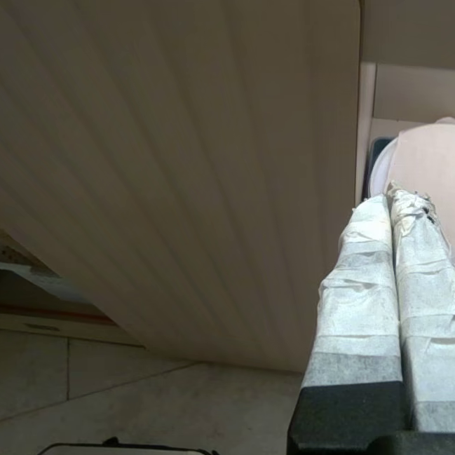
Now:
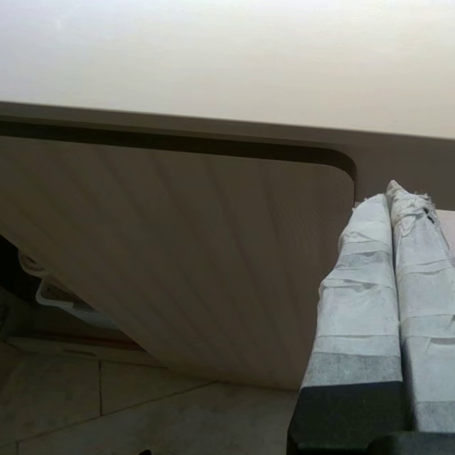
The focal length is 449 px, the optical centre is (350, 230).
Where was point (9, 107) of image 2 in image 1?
out of view
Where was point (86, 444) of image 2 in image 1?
[49, 432]
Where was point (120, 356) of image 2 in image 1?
[90, 332]
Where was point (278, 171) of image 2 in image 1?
out of view
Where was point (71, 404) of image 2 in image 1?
[35, 387]
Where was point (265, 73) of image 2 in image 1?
out of view
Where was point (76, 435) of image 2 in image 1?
[39, 421]
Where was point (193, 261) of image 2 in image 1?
[143, 171]
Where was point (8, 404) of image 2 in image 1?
out of view
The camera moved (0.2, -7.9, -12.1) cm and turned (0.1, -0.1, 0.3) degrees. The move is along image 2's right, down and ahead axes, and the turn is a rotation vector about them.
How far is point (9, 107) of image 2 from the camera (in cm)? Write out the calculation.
Same point in image 1: out of view, so can't triangulate
Depth ~ 30.5 cm
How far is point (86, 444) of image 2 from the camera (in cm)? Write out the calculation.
Same point in image 1: (49, 432)
Lens distortion: small
Without the rotation = (49, 432) rotated by (-0.1, 0.1, -0.3) degrees = (51, 434)
Parallax in x = 51 - 86 = -35 px
Pixels from centre = 51 - 350 = -299 px
Depth = (focal length * move right - pixels from centre * move ahead) / parallax = (449 * 0.2 - (-299) * (-12.1)) / (-35) = (89.8 - 3617.9) / (-35) = -3528.1 / (-35) = 100.8 cm
